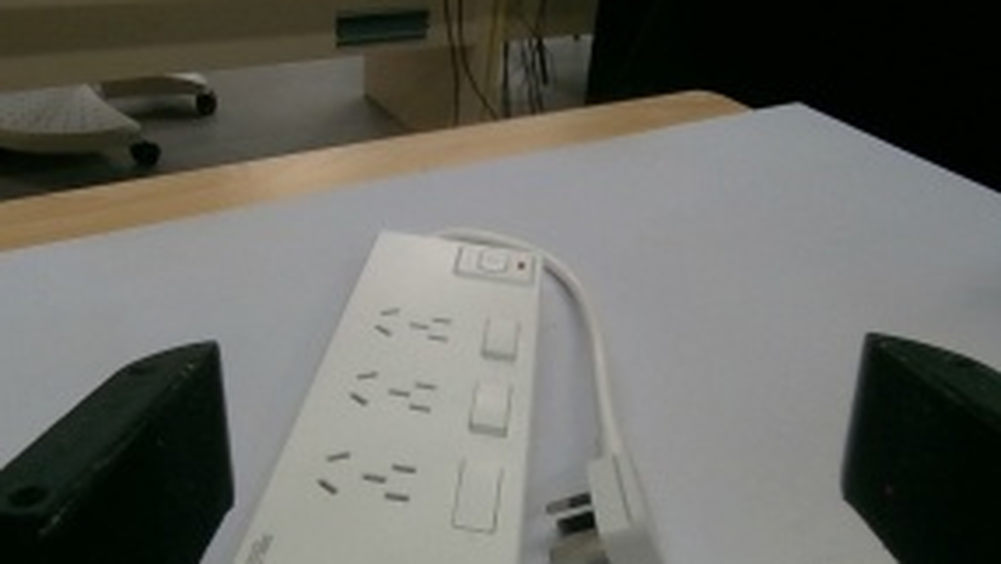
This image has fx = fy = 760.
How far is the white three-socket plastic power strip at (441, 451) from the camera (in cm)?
27.3
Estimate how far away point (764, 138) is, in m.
0.612
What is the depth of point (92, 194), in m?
0.475
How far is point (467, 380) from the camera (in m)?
0.304
